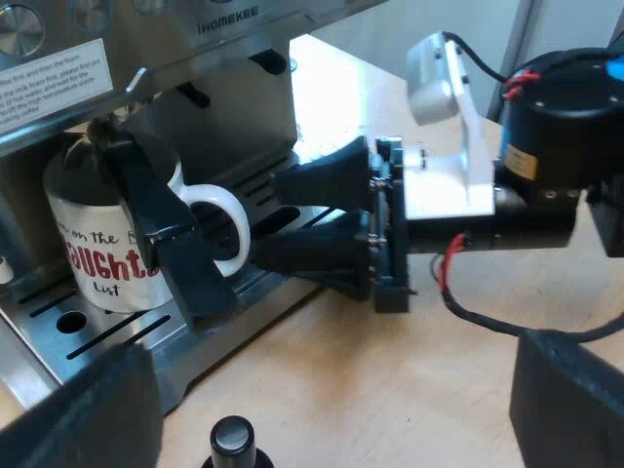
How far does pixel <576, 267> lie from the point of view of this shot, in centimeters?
54.4 centimetres
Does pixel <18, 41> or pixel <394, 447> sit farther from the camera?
Pixel <394, 447>
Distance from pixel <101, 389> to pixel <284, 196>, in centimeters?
31.9 centimetres
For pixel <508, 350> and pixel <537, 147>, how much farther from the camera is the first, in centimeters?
15.7 centimetres
